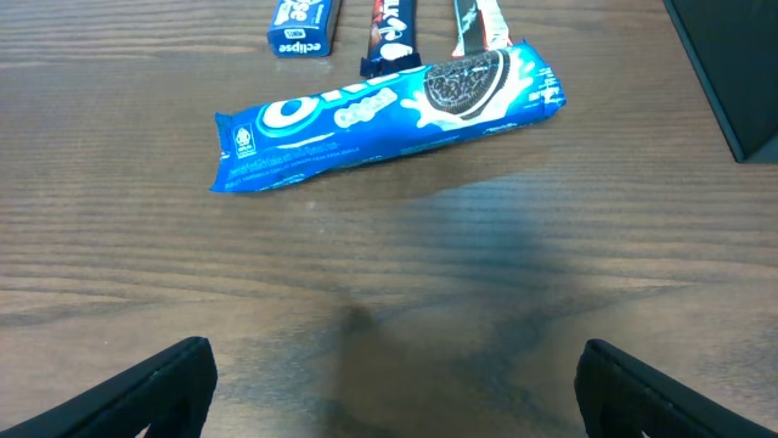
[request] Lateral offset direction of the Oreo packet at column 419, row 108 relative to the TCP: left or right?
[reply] Going by the photo, right.
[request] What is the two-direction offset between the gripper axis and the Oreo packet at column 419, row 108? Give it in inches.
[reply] The gripper should go 0.6 in to the right and 1.4 in up.
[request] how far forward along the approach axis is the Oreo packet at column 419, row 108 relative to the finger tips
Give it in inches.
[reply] 5.0 in or so.
